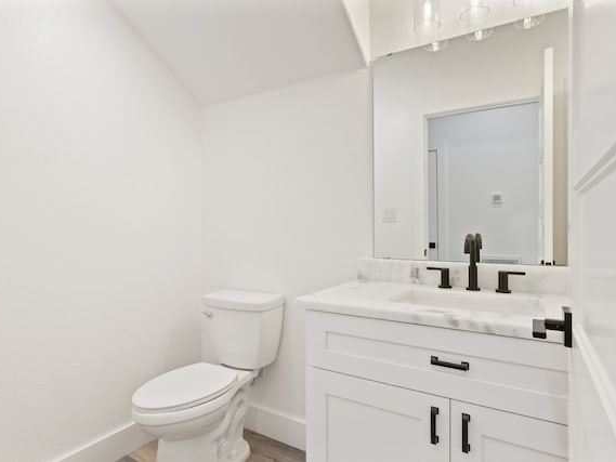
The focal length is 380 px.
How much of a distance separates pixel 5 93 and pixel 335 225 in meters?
1.50

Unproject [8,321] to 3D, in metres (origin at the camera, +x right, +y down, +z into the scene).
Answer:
(-1.21, 0.37, 1.49)

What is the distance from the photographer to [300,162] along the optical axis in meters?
1.97

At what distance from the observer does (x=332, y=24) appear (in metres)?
1.65

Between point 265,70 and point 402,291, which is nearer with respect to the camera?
point 402,291

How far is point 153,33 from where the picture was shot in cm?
197

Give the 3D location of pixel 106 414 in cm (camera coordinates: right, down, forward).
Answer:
(-99, 91, 183)

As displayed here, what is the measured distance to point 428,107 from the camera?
1681mm

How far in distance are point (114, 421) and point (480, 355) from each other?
1.77 m

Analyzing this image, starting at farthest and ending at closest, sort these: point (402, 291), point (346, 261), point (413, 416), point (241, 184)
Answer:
point (241, 184) > point (346, 261) > point (402, 291) > point (413, 416)

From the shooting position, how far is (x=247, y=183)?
2166 mm

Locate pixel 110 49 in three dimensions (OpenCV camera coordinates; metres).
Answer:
(-0.99, -0.91, 1.86)

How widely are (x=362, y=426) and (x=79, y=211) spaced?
1.53m

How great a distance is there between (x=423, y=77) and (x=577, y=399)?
143 cm

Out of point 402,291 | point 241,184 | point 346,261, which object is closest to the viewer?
point 402,291

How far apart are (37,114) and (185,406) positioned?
1383 millimetres

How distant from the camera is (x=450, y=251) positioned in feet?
5.29

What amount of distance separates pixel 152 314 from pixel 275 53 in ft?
5.03

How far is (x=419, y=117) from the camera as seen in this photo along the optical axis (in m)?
1.70

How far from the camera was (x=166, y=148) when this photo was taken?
7.05 feet

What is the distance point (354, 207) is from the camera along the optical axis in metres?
1.82

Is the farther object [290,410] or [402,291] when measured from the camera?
[290,410]

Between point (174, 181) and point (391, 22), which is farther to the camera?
point (174, 181)
